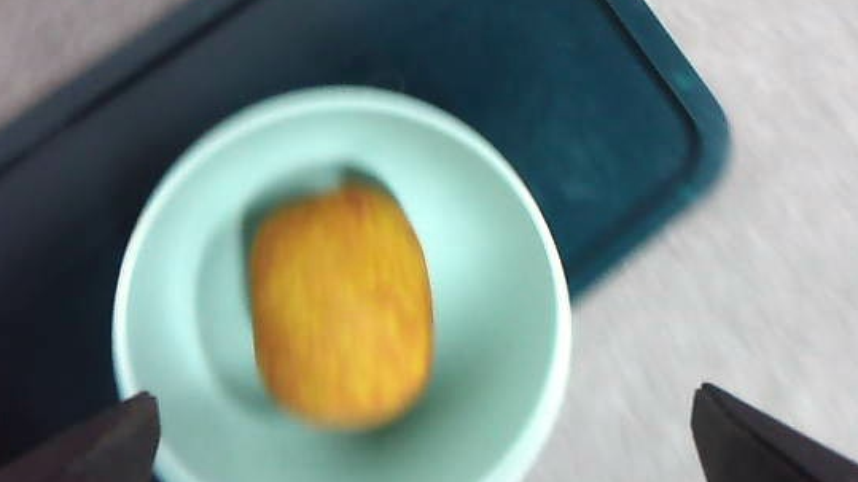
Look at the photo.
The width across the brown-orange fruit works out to fifty-three millimetres.
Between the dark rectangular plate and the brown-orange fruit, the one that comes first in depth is the brown-orange fruit.
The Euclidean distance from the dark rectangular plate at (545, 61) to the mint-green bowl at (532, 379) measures one hundred twenty millimetres.
